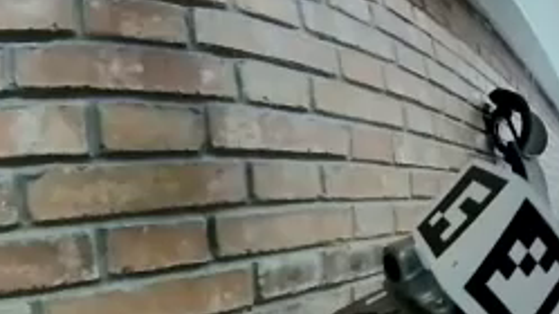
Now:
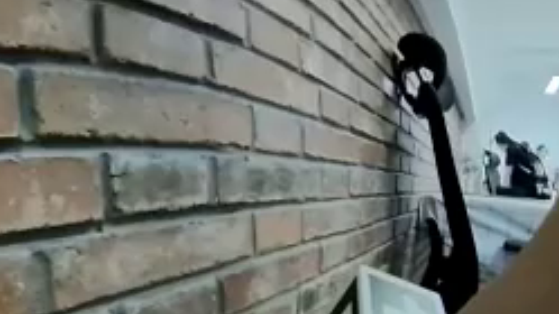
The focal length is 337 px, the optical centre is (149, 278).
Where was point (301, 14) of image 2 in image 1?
[394, 110]
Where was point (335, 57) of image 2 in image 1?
[425, 136]
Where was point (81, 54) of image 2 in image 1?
[242, 201]
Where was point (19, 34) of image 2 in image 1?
[206, 195]
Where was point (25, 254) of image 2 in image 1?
out of view
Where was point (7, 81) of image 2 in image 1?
[201, 227]
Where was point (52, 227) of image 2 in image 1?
[224, 311]
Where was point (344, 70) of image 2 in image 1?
[434, 145]
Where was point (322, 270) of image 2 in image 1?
out of view
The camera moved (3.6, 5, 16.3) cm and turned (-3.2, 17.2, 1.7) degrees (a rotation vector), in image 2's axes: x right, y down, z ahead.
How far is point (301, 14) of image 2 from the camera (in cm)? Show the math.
In image 1: (394, 110)
Lens distortion: too large to triangulate
Depth ≈ 37.8 cm
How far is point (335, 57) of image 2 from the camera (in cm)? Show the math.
In image 1: (425, 136)
Lens distortion: too large to triangulate
Depth ≈ 45.3 cm
